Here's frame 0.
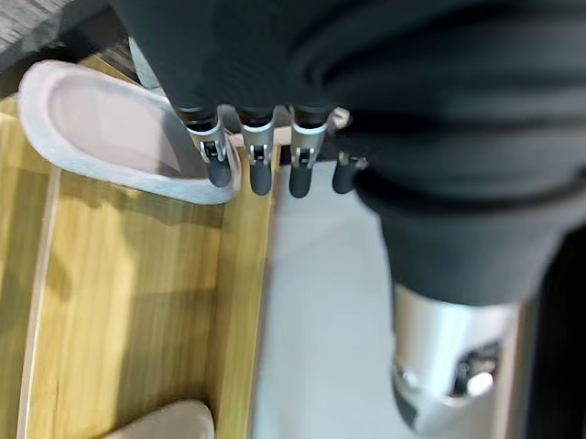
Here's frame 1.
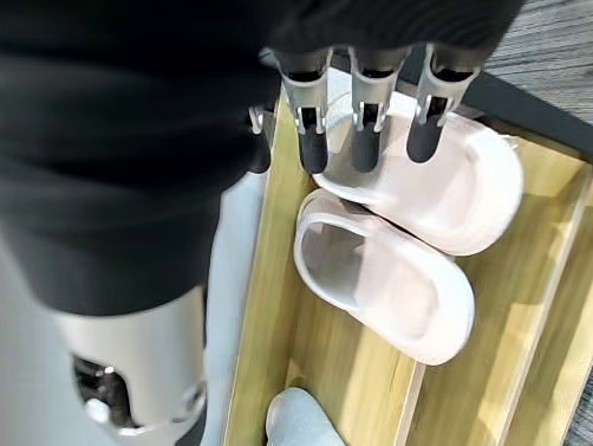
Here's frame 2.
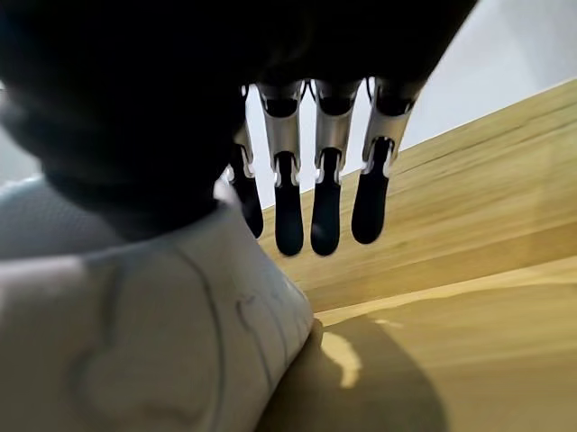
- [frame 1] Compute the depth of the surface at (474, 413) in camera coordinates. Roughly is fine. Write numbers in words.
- Forty-three centimetres.
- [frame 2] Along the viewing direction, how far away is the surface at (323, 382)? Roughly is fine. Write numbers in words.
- Seven centimetres.
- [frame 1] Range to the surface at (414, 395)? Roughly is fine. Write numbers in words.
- Thirty-two centimetres.
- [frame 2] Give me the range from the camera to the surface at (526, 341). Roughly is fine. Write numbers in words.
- Eight centimetres.
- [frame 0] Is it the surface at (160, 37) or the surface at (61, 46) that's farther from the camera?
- The surface at (61, 46).
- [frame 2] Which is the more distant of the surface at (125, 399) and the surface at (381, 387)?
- The surface at (381, 387).
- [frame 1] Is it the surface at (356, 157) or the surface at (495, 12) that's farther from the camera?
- The surface at (356, 157).
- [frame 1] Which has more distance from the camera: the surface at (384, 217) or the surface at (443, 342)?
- The surface at (384, 217).
